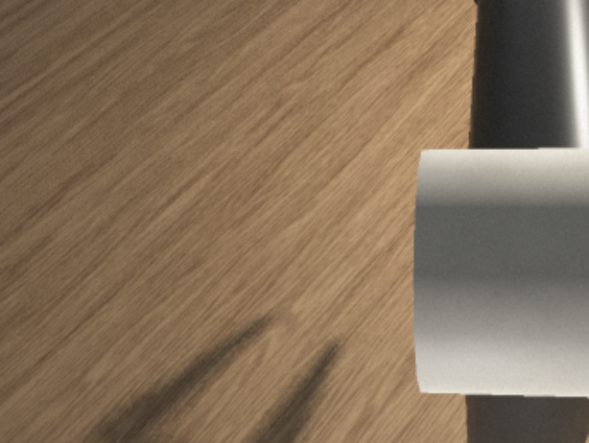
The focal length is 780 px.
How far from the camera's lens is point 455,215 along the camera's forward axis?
0.987 ft

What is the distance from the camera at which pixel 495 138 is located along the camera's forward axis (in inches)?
14.52

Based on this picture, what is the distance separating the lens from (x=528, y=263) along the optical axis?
290mm

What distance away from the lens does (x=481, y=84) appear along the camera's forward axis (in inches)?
16.82

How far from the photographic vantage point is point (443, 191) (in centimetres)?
31.0

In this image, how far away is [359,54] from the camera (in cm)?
155.1

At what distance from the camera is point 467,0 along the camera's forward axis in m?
1.604
